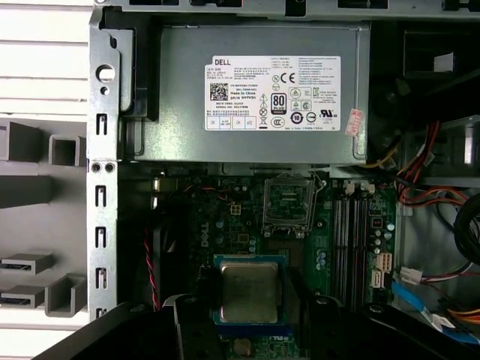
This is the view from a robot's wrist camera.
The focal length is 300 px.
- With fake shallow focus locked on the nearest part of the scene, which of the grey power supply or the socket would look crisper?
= the grey power supply
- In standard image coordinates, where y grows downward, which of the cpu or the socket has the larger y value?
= the cpu
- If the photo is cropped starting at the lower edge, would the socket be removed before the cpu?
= no
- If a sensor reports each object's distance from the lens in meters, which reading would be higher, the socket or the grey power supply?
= the socket
